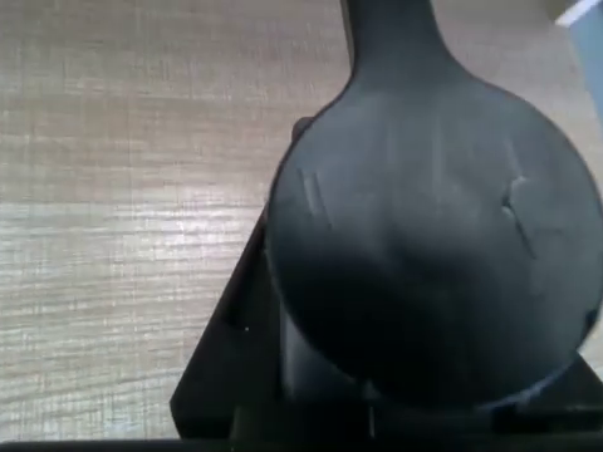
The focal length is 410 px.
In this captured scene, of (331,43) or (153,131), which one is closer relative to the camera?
(153,131)

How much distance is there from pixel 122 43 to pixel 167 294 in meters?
0.12

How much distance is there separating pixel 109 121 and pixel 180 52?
4.8 cm

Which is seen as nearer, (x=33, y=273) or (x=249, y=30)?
(x=33, y=273)

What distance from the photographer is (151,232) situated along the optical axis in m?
0.17

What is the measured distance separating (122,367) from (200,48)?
0.15 metres

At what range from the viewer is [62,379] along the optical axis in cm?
14.9

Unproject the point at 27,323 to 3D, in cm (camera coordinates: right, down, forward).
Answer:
(-9.7, 3.5, 15.0)

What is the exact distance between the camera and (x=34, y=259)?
15.6cm

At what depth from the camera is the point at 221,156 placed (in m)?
0.19

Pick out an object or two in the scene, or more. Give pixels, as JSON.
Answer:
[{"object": "black box", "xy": [236, 376]}]

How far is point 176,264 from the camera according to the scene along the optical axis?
17.1 cm

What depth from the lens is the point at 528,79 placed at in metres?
0.26

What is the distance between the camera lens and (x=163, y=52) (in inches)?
7.64

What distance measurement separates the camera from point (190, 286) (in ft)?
0.56

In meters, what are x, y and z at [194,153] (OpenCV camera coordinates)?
(-0.048, -0.032, 0.186)

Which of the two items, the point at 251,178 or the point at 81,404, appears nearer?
the point at 81,404

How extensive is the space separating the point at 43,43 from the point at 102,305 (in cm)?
11.4
